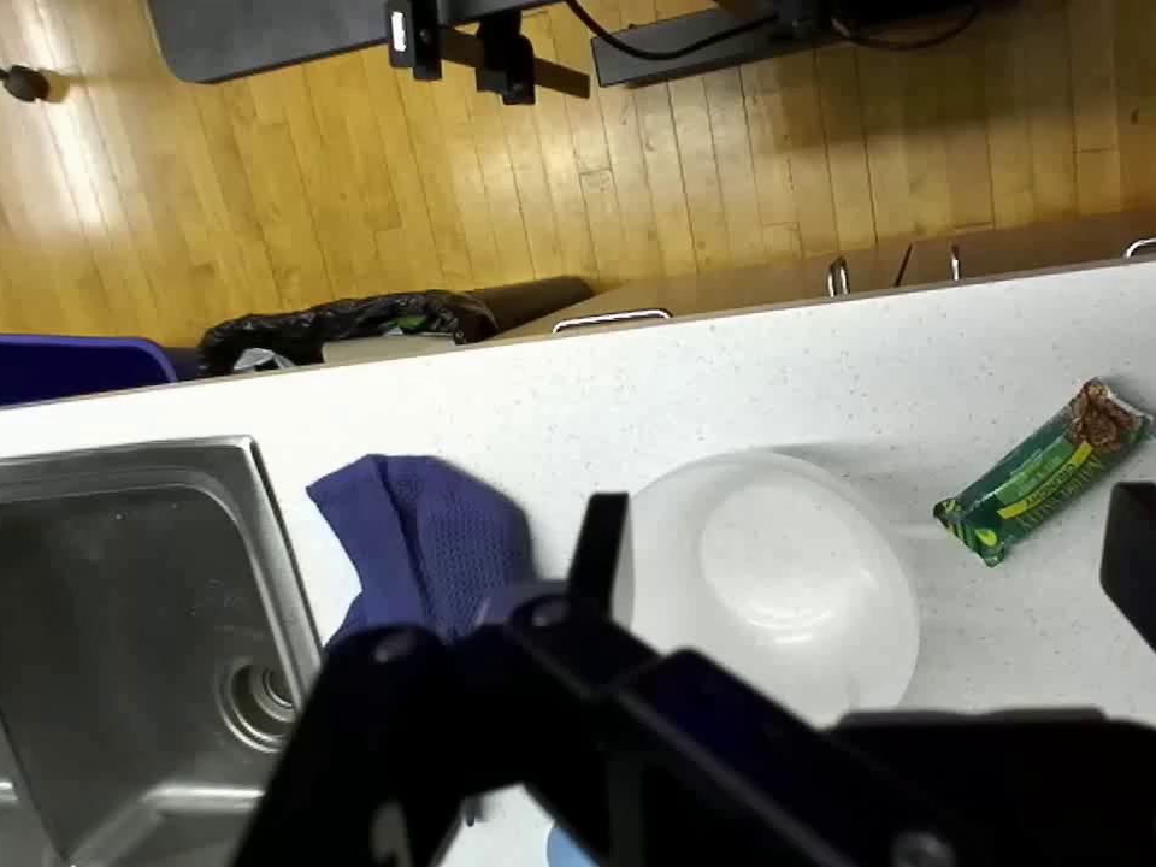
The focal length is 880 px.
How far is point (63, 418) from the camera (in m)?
0.73
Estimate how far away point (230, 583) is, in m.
0.78
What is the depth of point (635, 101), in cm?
151.6
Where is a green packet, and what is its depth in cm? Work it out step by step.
Pixel: (1089, 437)
Endpoints: (960, 539), (1126, 403)
Apparent size = √((1126 - 960)² + (539 - 403)²) = 215 px
True size ≈ 12.7 cm
Distance = focal length × true size / apparent size = 880 × 12.7 / 215 = 52.0 cm
